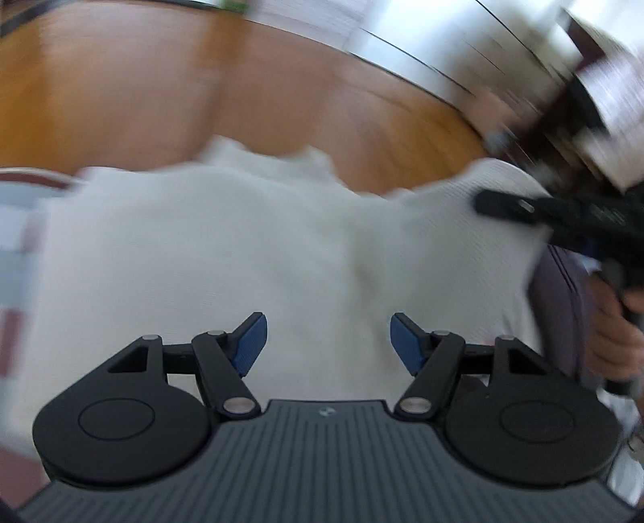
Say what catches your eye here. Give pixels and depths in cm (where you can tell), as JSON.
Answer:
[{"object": "white knit garment", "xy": [250, 257]}, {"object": "wooden floor", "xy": [201, 88]}, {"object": "dark grey cloth", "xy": [564, 302], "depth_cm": 39.8}]

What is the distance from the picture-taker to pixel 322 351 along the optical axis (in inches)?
11.87

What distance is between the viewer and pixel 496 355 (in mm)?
83

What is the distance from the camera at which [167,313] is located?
24.7 cm

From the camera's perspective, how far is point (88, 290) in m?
0.216

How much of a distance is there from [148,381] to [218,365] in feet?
0.075

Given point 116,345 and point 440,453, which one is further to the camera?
point 116,345

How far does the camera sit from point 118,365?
0.075 m

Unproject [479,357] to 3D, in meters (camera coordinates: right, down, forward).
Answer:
(0.050, 0.034, 0.089)

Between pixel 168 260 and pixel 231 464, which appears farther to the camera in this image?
pixel 168 260

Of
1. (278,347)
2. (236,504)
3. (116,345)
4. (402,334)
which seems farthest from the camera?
(278,347)

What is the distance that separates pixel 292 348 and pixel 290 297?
61 millimetres

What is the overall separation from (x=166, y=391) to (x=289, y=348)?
0.755 ft

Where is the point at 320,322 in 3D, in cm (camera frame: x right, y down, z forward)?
(-1.0, 7.2, 32.3)

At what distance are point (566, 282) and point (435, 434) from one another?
0.540 meters

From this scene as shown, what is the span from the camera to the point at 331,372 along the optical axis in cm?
29.1

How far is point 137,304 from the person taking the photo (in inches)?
9.31

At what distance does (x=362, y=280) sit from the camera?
390mm
